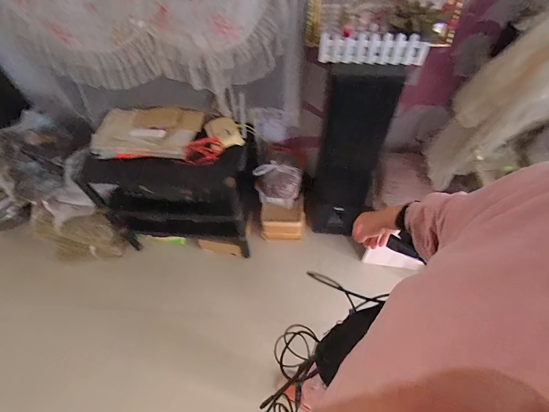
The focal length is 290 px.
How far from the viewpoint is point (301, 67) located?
108.6 cm

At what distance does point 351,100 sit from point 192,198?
849 millimetres

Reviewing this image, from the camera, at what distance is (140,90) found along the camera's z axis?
3.921 ft

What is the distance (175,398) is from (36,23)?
4.897 feet

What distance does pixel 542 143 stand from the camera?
33.19 inches

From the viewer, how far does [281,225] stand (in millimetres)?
1445

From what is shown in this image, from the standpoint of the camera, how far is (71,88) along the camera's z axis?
47.63 inches

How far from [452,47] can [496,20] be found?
13.1 cm

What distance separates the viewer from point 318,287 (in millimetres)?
1411

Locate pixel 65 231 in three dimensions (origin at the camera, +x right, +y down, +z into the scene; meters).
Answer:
(-0.994, 0.122, 1.360)

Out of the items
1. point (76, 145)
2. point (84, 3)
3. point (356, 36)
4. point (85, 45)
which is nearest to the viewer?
point (356, 36)

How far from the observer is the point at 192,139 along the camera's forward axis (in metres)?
1.147

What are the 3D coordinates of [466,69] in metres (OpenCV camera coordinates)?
(0.747, -0.529, 1.111)

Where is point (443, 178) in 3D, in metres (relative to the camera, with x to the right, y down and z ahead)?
(0.647, -0.105, 1.095)

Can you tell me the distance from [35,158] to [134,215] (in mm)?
429

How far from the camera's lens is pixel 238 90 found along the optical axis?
45.34 inches

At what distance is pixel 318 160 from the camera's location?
1515 mm

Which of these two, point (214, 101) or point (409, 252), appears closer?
point (409, 252)

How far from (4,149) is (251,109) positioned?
925mm

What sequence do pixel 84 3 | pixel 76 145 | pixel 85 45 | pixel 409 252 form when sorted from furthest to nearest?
pixel 76 145, pixel 85 45, pixel 84 3, pixel 409 252

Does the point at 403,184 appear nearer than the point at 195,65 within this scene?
No

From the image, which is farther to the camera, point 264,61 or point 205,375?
point 205,375

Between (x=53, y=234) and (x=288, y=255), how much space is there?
1.163 meters
